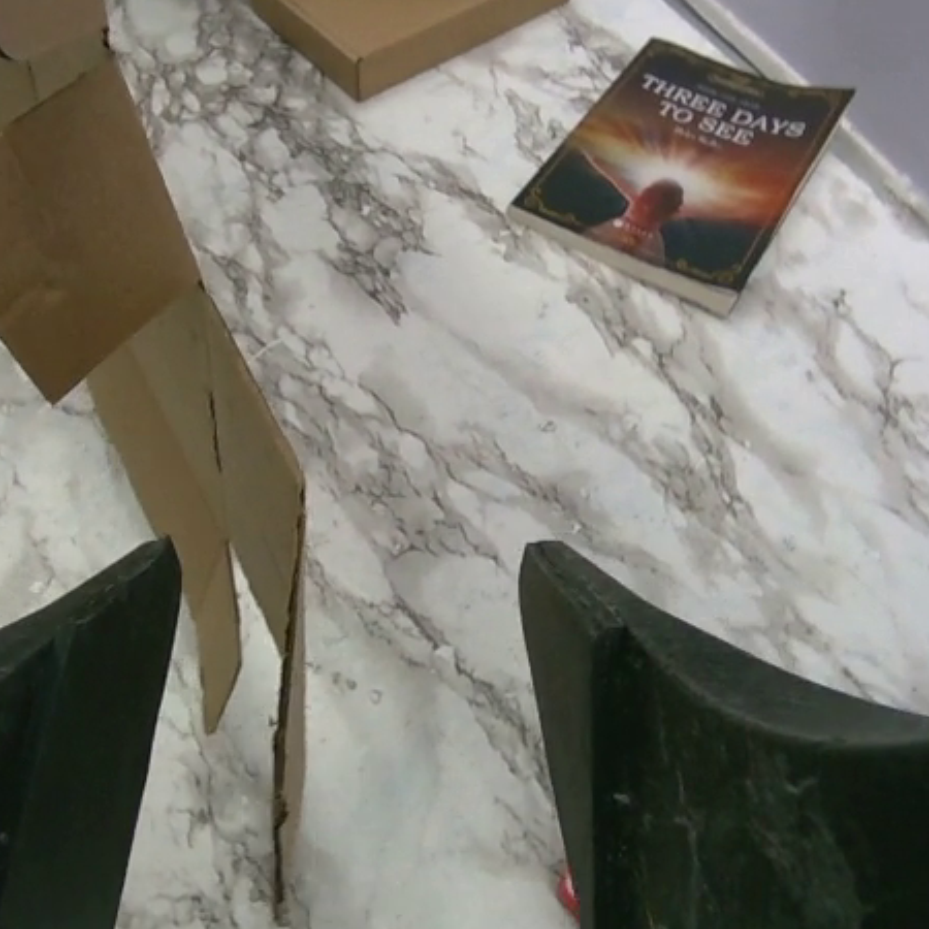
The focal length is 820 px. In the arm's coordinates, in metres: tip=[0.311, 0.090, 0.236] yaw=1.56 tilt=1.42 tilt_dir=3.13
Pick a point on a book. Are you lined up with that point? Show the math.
Book: pixel (678, 178)
Going straight down, the gripper lands at: (353, 771)
Error right in the image ≈ 0.199 m
Error up in the image ≈ 0.344 m
Image right, in the arm's axes = (cos(yaw), sin(yaw)) = (cos(1.56), sin(1.56)) = (0.011, 1.000)
Image up, in the arm's axes = (-sin(yaw), cos(yaw)) = (-1.000, 0.011)
Move = error right × image right + error up × image up = 0.199 × (0.011, 1.000) + 0.344 × (-1.000, 0.011) = (-0.342, 0.203) m
Target = tip + move = (0.311, 0.090) + (-0.342, 0.203) = (-0.031, 0.293) m
Length of the move = √((-0.342)² + 0.203²) = 0.398 m
Lined up (within 0.02 m)? 0.398 ≥ 0.02, so no
